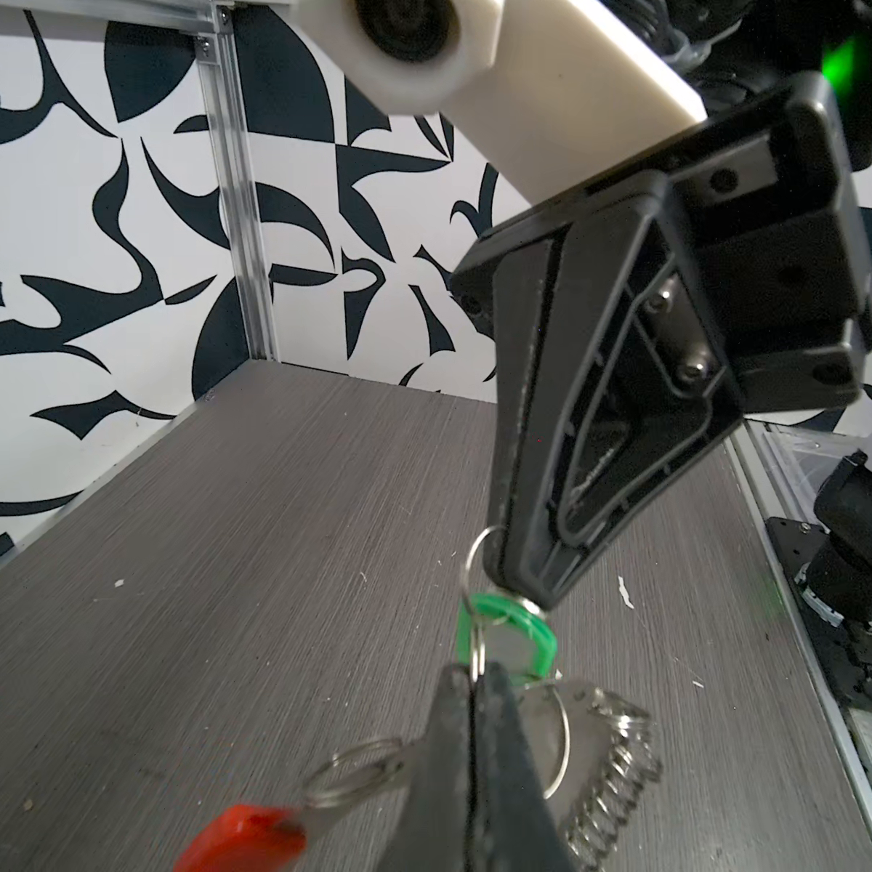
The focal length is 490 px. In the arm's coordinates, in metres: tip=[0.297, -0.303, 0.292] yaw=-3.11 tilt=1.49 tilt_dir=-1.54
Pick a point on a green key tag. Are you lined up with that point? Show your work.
Green key tag: at (522, 643)
Going straight down, the gripper lands at: (465, 698)
Gap right in the picture ≈ 0.011 m
Gap up in the picture ≈ 0.012 m
Picture right, in the arm's axes = (cos(yaw), sin(yaw)) = (cos(-3.11), sin(-3.11)) = (-1.000, -0.032)
Picture up, in the arm's axes = (-sin(yaw), cos(yaw)) = (0.032, -1.000)
Move = gap right × picture right + gap up × picture up = 0.011 × (-1.000, -0.032) + 0.012 × (0.032, -1.000) = (-0.011, -0.012) m
Target = tip + move = (0.297, -0.303) + (-0.011, -0.012) = (0.286, -0.315) m
Length of the move = √((-0.011)² + (-0.012)²) = 0.016 m
Lined up (within 0.02 m)? 0.016 < 0.02, so yes
